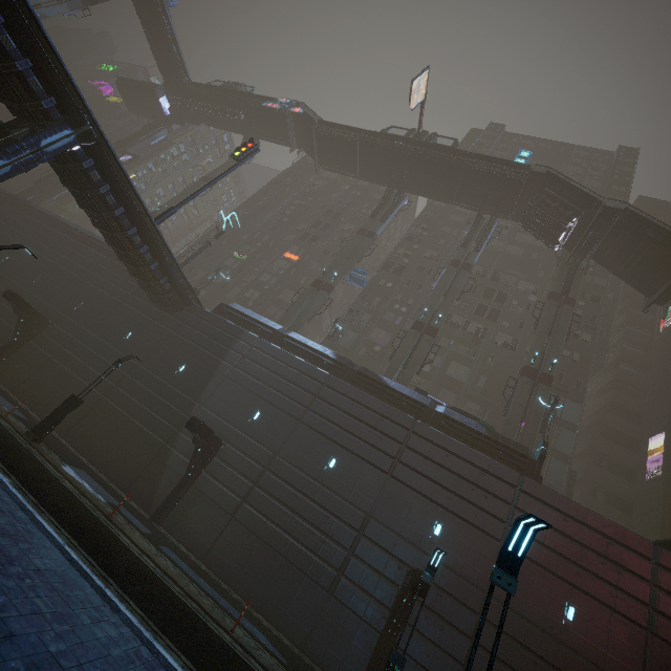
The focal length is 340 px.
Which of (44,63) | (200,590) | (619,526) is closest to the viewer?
(200,590)

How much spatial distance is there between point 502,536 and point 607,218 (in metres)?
27.6

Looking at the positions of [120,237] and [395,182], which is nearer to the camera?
[120,237]

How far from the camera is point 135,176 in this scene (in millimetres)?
63750

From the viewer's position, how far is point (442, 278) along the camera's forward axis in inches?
1271

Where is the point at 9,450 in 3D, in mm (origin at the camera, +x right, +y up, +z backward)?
(-12167, -4291, -12539)

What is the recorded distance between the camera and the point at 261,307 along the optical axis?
40219mm

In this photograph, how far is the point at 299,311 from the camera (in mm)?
31328

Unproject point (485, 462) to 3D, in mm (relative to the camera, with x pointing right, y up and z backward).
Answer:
(8142, -6894, -18156)

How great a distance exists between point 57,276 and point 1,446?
74.5 feet

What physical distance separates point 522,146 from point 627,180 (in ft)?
59.1

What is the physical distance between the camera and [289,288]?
4231 cm

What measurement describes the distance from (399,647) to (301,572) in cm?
504

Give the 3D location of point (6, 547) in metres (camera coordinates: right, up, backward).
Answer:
(-7.00, -4.52, -7.14)

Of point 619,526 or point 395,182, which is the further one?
point 395,182

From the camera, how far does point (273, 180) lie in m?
54.6

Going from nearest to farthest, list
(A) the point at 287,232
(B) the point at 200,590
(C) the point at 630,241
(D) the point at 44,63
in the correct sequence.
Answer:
(B) the point at 200,590 → (D) the point at 44,63 → (C) the point at 630,241 → (A) the point at 287,232

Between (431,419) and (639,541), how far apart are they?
10624mm

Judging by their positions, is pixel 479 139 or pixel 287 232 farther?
pixel 479 139

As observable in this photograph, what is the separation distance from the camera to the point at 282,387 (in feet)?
70.5

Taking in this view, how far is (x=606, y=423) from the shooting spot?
32312mm

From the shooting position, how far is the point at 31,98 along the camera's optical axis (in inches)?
560

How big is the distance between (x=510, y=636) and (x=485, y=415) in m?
20.0
